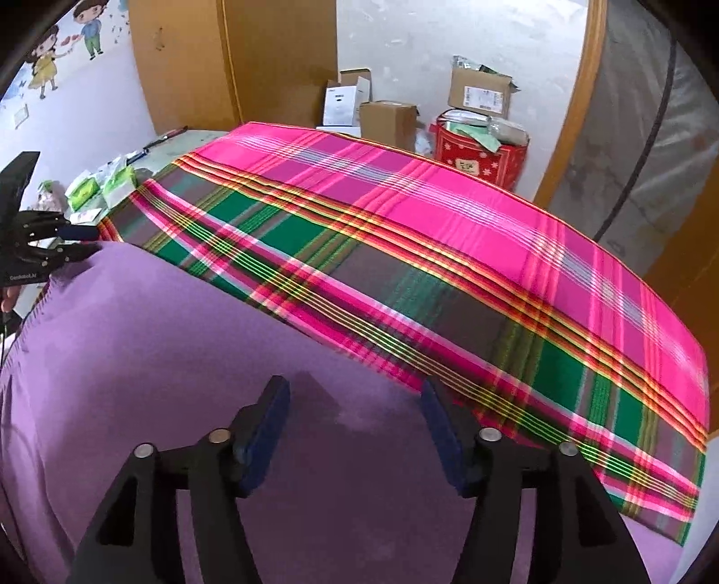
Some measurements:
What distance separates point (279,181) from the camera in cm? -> around 23.5cm
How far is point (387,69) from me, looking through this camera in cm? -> around 80.3cm
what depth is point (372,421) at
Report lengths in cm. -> around 12.2cm
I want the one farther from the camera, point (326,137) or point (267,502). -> point (326,137)
